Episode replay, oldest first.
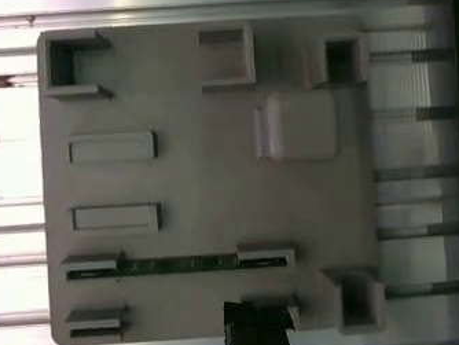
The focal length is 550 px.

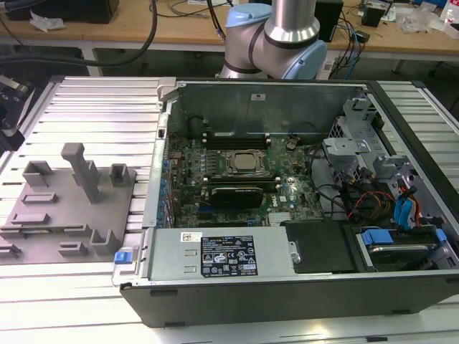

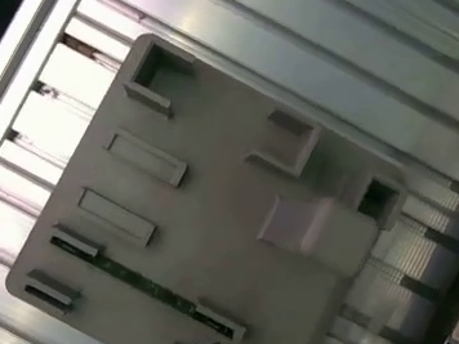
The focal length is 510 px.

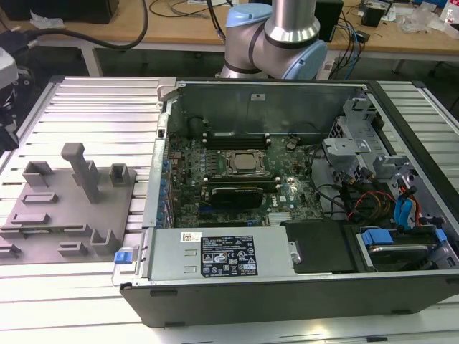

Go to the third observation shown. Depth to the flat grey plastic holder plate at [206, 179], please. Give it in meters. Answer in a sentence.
It's about 0.359 m away.
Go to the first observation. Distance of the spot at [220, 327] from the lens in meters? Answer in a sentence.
Its depth is about 0.366 m.
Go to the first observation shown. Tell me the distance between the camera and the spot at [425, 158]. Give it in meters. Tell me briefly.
Roughly 0.372 m from the viewpoint.
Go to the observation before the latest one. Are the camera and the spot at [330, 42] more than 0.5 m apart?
no
